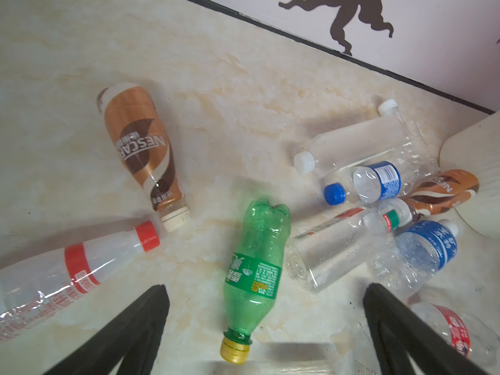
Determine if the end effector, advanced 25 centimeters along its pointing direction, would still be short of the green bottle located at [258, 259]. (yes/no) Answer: No.
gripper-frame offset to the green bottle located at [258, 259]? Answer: 0.5 centimeters left, 9.0 centimeters down, 10.7 centimeters forward.
